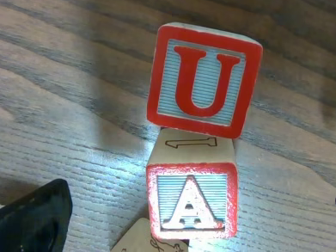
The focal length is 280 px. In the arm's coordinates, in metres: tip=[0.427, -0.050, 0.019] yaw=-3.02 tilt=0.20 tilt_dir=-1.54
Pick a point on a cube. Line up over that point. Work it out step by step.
Cube: at (192, 201)
Spot straight below the gripper: (199, 196)
Offset right in the image ~ -0.002 m
Offset up in the image ~ 0.000 m
Image right, in the arm's axes = (cos(yaw), sin(yaw)) = (cos(-3.02), sin(-3.02)) = (-0.993, -0.121)
Image up, in the arm's axes = (-sin(yaw), cos(yaw)) = (0.121, -0.993)
Move = offset right * image right + offset up * image up = -0.002 * (-0.993, -0.121) + 0.000 * (0.121, -0.993) = (0.002, 0.000) m
Target = tip + move = (0.427, -0.050) + (0.002, 0.000) = (0.429, -0.050) m
Length of the move = sqrt(0.002**2 + 0.000**2) = 0.002 m
Lined up before moving (within 0.02 m)? 0.002 < 0.02, so yes
